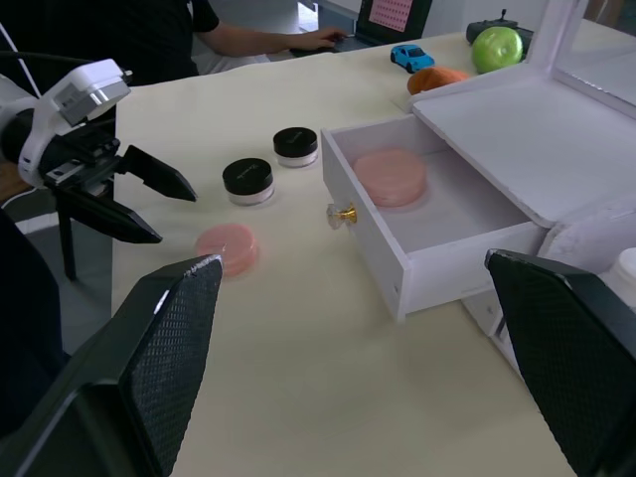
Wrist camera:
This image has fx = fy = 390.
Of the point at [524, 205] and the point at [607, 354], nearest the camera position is the point at [607, 354].
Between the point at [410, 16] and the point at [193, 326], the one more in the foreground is the point at [193, 326].
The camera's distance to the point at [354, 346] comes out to 28.6 centimetres.
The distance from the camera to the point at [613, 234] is 21.5 centimetres.
